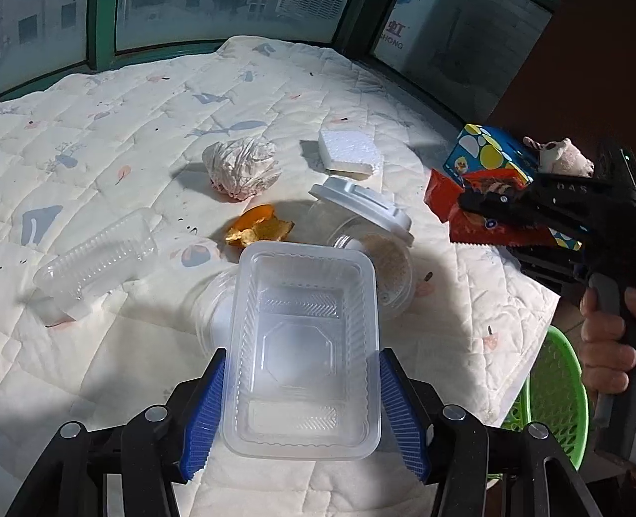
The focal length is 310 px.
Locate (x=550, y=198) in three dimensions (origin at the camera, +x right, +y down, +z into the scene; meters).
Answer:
(0.153, -0.042, 0.156)

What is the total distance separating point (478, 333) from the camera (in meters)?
0.257

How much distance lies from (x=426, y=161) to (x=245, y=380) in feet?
1.335

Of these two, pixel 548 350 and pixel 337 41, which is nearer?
pixel 548 350

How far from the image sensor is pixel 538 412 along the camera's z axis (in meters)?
0.438

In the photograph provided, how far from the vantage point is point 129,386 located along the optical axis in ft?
0.492

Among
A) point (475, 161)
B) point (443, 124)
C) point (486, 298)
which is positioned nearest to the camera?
point (486, 298)

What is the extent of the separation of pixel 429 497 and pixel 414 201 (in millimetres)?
301

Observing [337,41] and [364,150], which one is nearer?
[364,150]

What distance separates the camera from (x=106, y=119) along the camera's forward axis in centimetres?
28.9

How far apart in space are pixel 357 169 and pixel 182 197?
0.182 m

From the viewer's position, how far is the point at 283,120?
0.376 meters

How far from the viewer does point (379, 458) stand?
0.549 feet

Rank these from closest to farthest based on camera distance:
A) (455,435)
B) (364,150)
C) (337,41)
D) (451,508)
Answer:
(451,508), (455,435), (364,150), (337,41)

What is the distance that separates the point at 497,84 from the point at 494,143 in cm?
63.5

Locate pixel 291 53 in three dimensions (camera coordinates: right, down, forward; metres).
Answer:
(-0.051, -0.437, 0.546)

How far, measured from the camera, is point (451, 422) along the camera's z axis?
2.74 inches

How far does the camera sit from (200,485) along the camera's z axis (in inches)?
5.10

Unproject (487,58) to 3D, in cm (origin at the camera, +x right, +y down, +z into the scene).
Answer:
(53.0, -62.6, 69.3)

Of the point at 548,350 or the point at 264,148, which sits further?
the point at 548,350

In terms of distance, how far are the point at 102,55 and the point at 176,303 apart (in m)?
0.516

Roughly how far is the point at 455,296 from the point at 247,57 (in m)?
0.541

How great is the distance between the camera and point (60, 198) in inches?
8.13
